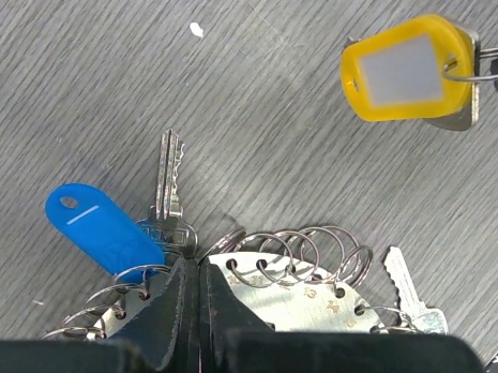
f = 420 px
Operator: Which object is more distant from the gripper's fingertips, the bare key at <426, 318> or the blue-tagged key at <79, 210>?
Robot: the bare key
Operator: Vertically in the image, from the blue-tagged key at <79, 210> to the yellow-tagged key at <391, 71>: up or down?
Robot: up
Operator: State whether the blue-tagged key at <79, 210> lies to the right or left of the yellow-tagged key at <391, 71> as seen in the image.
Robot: left
